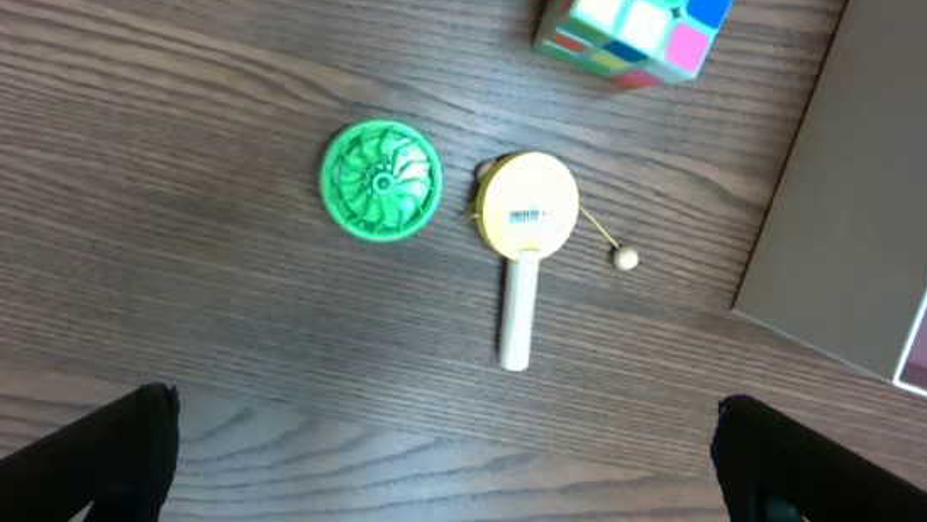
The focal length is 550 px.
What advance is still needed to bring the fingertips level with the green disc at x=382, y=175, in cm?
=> 14.4cm
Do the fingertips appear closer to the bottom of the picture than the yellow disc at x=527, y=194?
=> yes
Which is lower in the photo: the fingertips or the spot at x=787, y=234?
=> the fingertips
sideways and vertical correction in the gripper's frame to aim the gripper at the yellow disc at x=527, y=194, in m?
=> right 0.035m, down 0.027m
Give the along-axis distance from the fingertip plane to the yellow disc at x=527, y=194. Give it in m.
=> 0.157m
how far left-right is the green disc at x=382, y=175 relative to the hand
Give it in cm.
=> left 2.8cm
